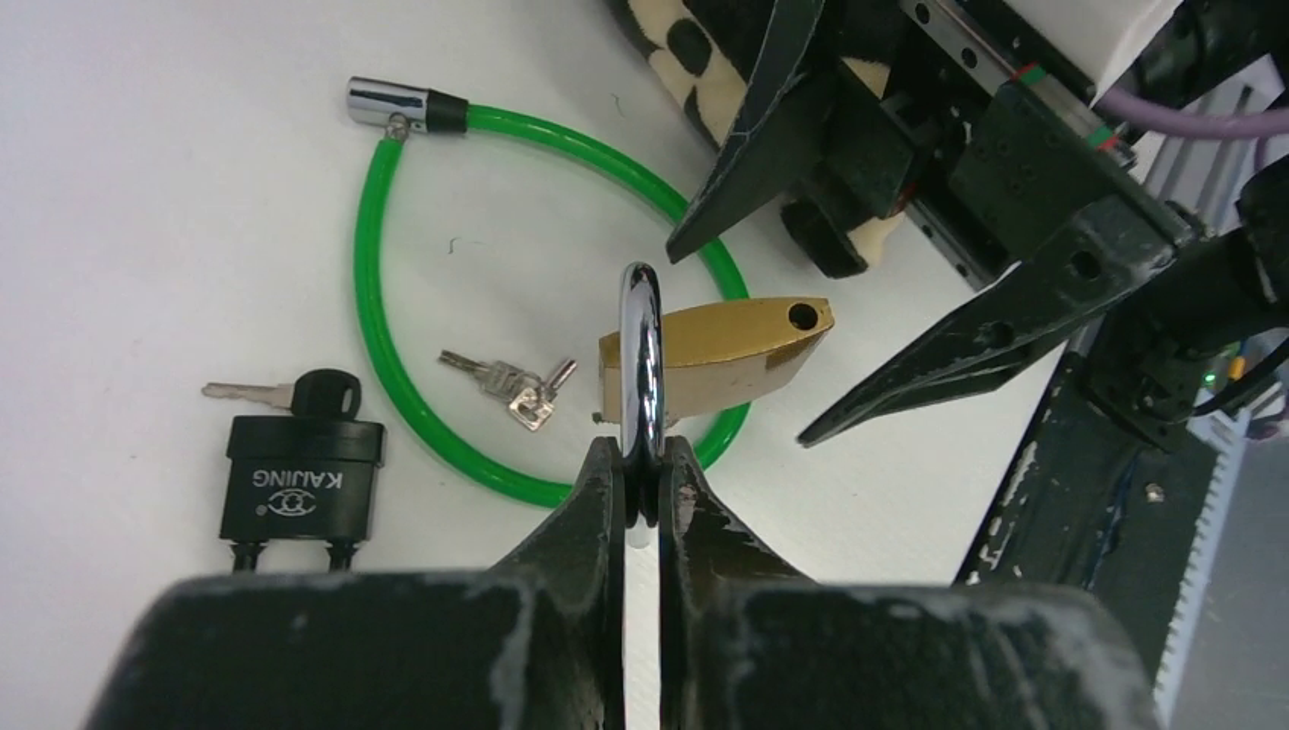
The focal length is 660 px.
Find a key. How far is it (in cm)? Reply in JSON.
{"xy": [503, 379], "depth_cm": 31.0}
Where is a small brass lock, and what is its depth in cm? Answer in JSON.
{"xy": [741, 342], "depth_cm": 18.0}
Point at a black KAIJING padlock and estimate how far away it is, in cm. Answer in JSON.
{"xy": [306, 455], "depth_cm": 25.4}
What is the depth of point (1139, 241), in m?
0.152
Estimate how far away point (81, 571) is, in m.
0.246
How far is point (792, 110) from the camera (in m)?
0.228
